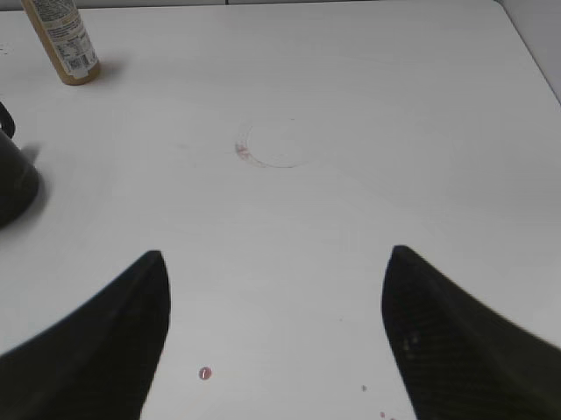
Relative to the end effector, the small red droplet @ (205, 372) falls on the left.
The distance from the fingertips to the black mug @ (18, 174) is thirty-five centimetres.
Relative to where the jaws point in the wrist view, the small red droplet @ (205, 372) is seventeen centimetres down.
In the gripper's forward direction, the gap from the tips to the small red droplet @ (205, 372) measures thirteen centimetres.
